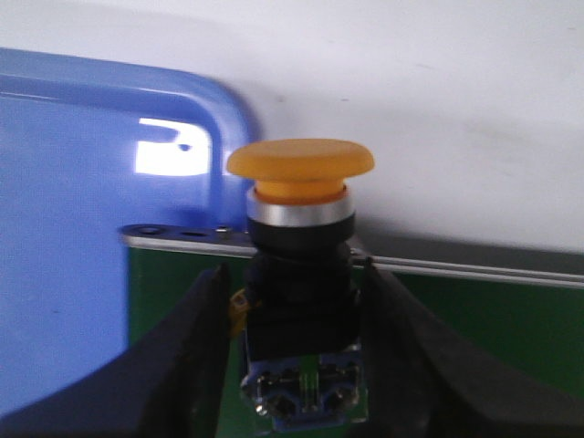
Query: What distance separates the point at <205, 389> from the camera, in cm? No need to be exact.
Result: Its depth is about 10 centimeters.
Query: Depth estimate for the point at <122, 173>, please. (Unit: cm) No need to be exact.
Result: Somewhere near 26 centimeters.
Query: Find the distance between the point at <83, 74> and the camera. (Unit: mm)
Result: About 224 millimeters from the camera.
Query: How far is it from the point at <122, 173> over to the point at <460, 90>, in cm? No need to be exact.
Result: Estimated: 20 centimeters.
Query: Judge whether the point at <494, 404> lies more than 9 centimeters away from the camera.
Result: Nope.
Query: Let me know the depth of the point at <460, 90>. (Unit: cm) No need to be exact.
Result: Approximately 26 centimeters.
